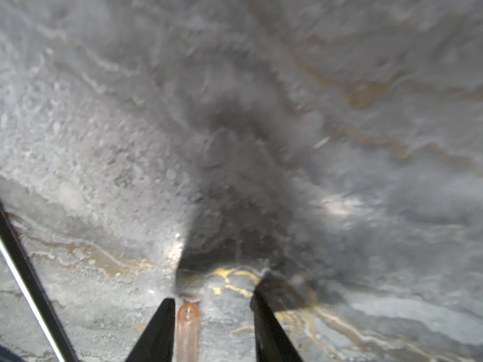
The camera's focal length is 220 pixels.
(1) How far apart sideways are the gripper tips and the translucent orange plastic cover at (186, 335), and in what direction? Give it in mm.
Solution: Left 16mm.
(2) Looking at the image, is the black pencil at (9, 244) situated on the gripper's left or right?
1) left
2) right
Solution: 1) left
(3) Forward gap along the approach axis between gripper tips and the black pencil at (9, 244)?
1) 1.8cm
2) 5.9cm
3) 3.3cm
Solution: 1) 1.8cm
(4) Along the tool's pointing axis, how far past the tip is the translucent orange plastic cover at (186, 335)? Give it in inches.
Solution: 0.2in.
